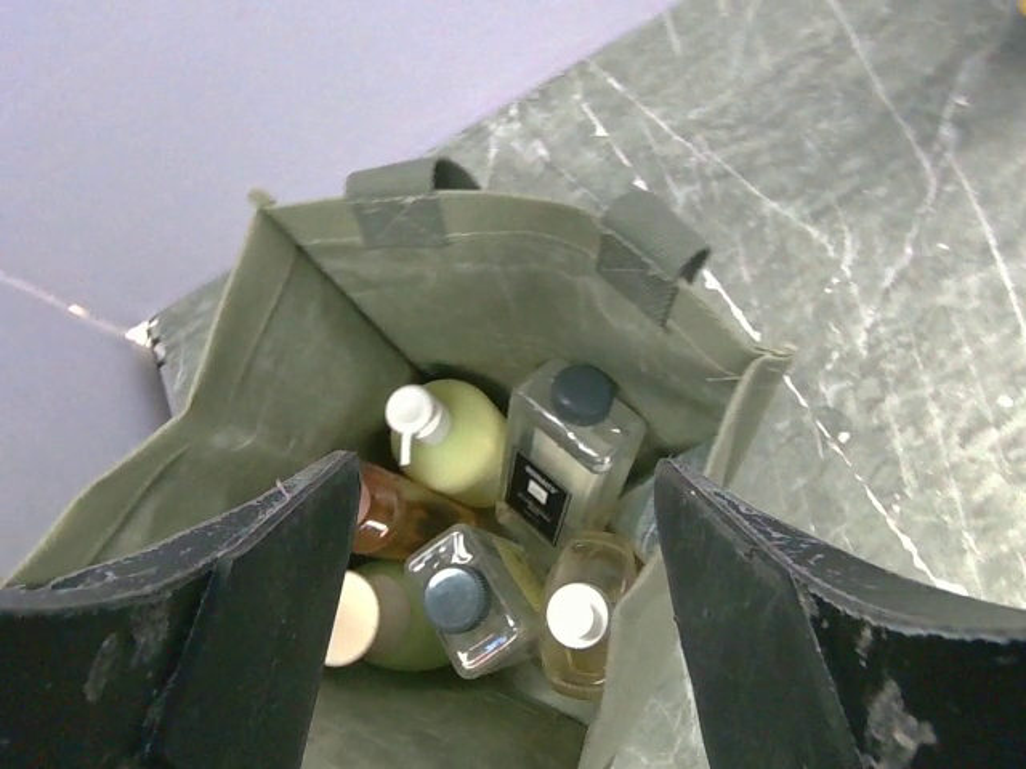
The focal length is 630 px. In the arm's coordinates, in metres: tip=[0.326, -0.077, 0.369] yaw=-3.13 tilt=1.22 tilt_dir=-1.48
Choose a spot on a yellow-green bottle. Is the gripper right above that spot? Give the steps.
Yellow-green bottle: at (446, 425)
Where the gripper would land: (609, 550)
Gap right in the picture ≈ -0.099 m
Gap up in the picture ≈ 0.079 m
Picture right, in the arm's axes = (cos(yaw), sin(yaw)) = (cos(-3.13), sin(-3.13)) = (-1.000, -0.012)
Picture up, in the arm's axes = (-sin(yaw), cos(yaw)) = (0.012, -1.000)
Move = gap right × picture right + gap up × picture up = -0.099 × (-1.000, -0.012) + 0.079 × (0.012, -1.000) = (0.100, -0.078) m
Target = tip + move = (0.326, -0.077) + (0.100, -0.078) = (0.426, -0.155) m
Length of the move = √(0.100² + (-0.078)²) = 0.127 m
Lined up (within 0.02 m)? 0.127 ≥ 0.02, so no
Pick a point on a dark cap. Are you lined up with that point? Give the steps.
Dark cap: at (457, 596)
Where the gripper would land: (609, 550)
Gap right in the picture ≈ -0.074 m
Gap up in the picture ≈ -0.025 m
Picture right, in the arm's axes = (cos(yaw), sin(yaw)) = (cos(-3.13), sin(-3.13)) = (-1.000, -0.012)
Picture up, in the arm's axes = (-sin(yaw), cos(yaw)) = (0.012, -1.000)
Move = gap right × picture right + gap up × picture up = -0.074 × (-1.000, -0.012) + (-0.025) × (0.012, -1.000) = (0.074, 0.026) m
Target = tip + move = (0.326, -0.077) + (0.074, 0.026) = (0.400, -0.051) m
Length of the move = √(0.074² + 0.026²) = 0.078 m
Lined up (within 0.02 m)? 0.078 ≥ 0.02, so no
